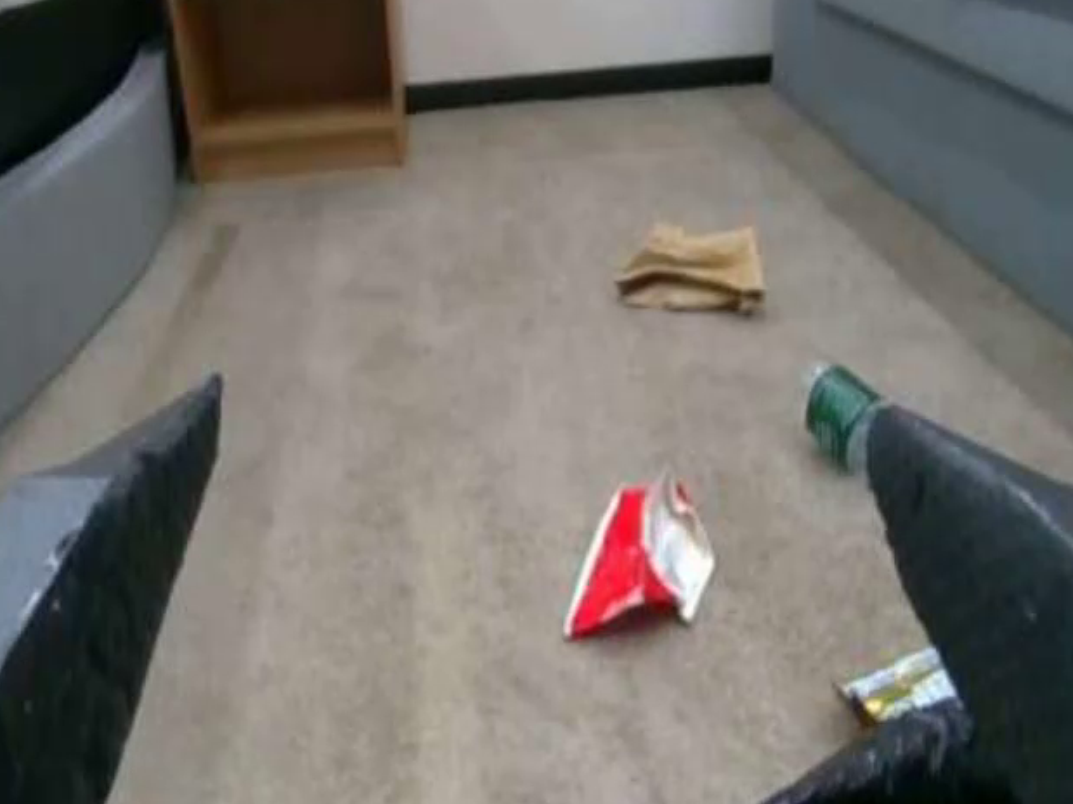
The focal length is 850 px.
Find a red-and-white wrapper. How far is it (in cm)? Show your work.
Location: (649, 557)
Edge pixels: (592, 544), (703, 589)
Apparent size = sqrt((703 - 592)^2 + (589 - 544)^2) = 120 px
Physical size ≈ 9.5 cm
Distance from the camera = focal length * physical size / apparent size = 850 * 9.5 / 120 = 67.3 cm
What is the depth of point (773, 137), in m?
1.63
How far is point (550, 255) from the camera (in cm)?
125.5
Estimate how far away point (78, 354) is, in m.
1.10
